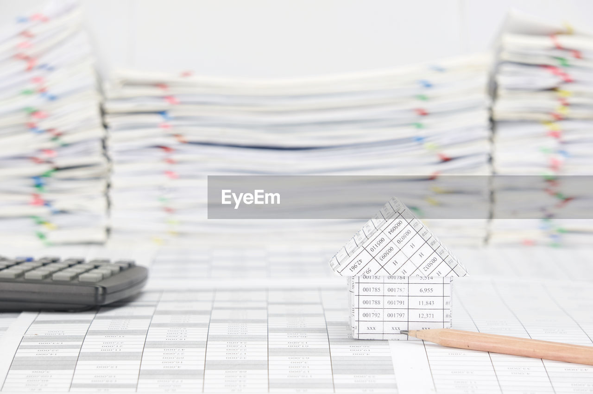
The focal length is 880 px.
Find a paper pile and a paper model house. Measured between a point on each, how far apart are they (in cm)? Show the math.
Paper pile: pixel (292, 138), depth ≈ 66.4 cm
Paper model house: pixel (397, 275), depth ≈ 47.6 cm
Gap across the image ≈ 10.4 cm
Depth gap = 66.4 − 47.6 = 18.8 cm
Straight-line distance = √(gap across the image² + depth gap²) = √(10.4² + 18.8²) = 21.5 cm
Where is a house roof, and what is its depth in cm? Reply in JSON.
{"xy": [396, 248], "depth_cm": 48.2}
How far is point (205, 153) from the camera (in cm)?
66.5
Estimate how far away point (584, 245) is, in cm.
66.2
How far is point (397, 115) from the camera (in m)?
0.66
